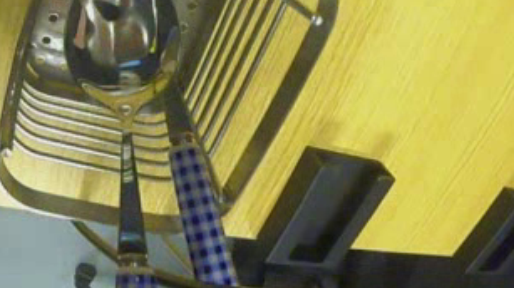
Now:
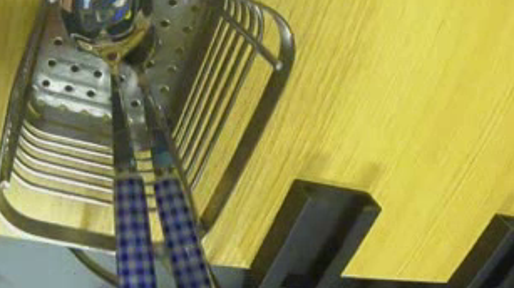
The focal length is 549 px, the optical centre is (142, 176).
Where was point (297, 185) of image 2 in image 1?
[309, 152]
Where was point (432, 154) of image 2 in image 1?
[446, 124]
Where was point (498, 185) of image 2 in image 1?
[508, 157]
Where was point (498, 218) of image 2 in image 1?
[506, 191]
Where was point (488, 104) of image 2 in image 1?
[502, 76]
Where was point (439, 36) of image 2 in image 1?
[458, 4]
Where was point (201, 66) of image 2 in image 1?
[217, 23]
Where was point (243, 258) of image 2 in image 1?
[250, 228]
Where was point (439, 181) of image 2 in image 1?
[452, 152]
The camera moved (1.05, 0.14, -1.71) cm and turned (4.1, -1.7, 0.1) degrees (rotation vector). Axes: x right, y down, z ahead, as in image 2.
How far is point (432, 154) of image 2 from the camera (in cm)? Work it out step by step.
Match in image 1: (446, 124)
Lens distortion: too large to triangulate
Depth ≈ 30.9 cm
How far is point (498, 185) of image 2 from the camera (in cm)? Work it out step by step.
Match in image 1: (508, 157)
Lens distortion: too large to triangulate
Depth ≈ 32.9 cm
